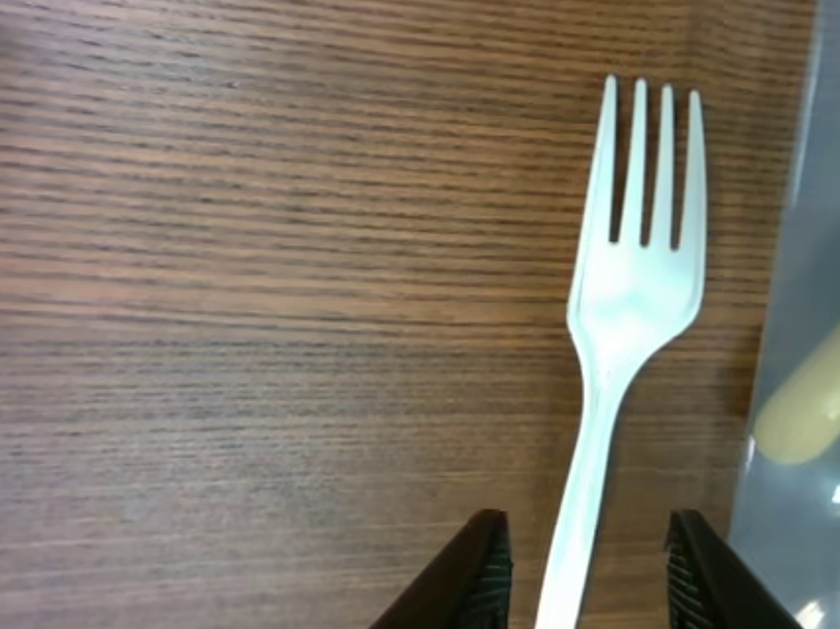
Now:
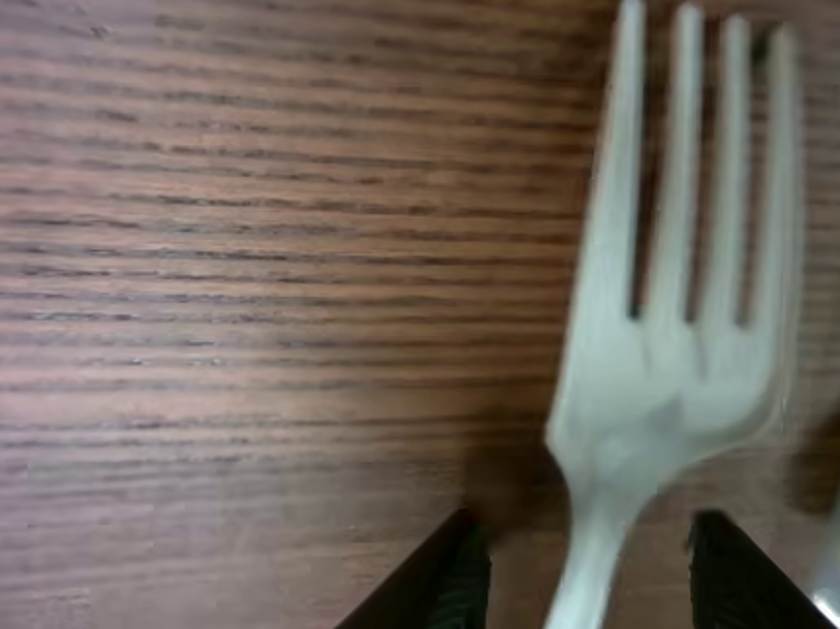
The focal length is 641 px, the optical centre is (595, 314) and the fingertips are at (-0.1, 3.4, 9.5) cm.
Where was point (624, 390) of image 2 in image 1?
[611, 293]
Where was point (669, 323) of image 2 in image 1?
[634, 247]
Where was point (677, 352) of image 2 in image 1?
[640, 267]
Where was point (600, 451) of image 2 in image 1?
[600, 340]
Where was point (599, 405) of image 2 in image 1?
[597, 305]
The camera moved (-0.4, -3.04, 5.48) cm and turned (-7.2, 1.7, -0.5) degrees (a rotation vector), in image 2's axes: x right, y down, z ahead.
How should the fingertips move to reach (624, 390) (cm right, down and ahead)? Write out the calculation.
Same point in image 1: (611, 293)
Lens distortion: small
Corrected for the turn = (611, 293) rotated by (7.2, -1.7, 0.5) degrees = (593, 212)
Disparity in y = 212 - 390 = -178 px
Pixels from centre = 212 - 314 = -102 px
Depth = (focal length * move down - pixels from centre * move ahead) / disparity = (641 * (-3.04) - (-102) * 5.48) / (-178) = (-1948.64 - (-558.96)) / (-178) = -1389.68 / (-178) = 7.8 cm
Right of the camera = (x - centre x) * depth / focal length = (624 - 595) * 7.8 / 641 = 0.4 cm
Down from the camera = (y - centre y) * depth / focal length = (390 - 314) * 7.8 / 641 = 0.9 cm
From the fingertips = (right, down, depth) - fingertips = (0.4, 0.9, 7.8) - (-0.1, 3.4, 9.5) = (0.5, -2.5, -1.7) cm
Between the fingers? no
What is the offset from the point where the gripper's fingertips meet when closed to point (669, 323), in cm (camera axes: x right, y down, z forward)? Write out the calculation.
Same point in image 1: (634, 247)
Lens distortion: small
Corrected for the turn = (634, 247) rotated by (7.2, -1.7, 0.5) degrees = (616, 164)
Disparity in y = 164 - 323 = -159 px
Pixels from centre = 164 - 314 = -150 px
Depth = (focal length * move down - pixels from centre * move ahead) / disparity = (641 * (-3.04) - (-150) * 5.48) / (-159) = (-1948.64 - (-822)) / (-159) = -1126.64 / (-159) = 7.1 cm
Right of the camera = (x - centre x) * depth / focal length = (669 - 595) * 7.1 / 641 = 0.8 cm
Down from the camera = (y - centre y) * depth / focal length = (323 - 314) * 7.1 / 641 = 0.1 cm
From the fingertips = (right, down, depth) - fingertips = (0.8, 0.1, 7.1) - (-0.1, 3.4, 9.5) = (0.9, -3.3, -2.4) cm
Between the fingers? no
